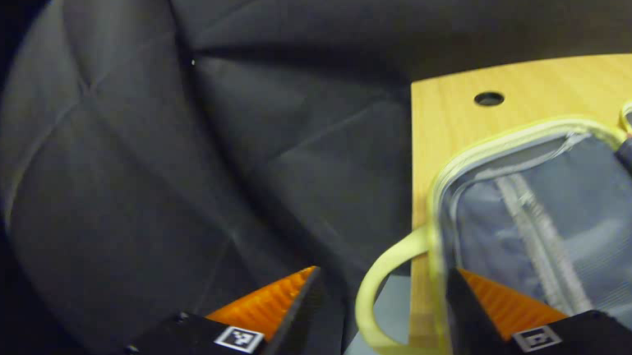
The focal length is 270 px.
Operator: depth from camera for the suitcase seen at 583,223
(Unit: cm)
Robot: 12.9 centimetres or so.
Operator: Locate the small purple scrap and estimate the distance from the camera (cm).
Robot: I can't see the small purple scrap here.
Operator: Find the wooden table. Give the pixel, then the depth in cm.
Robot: 558,79, 32.4 centimetres
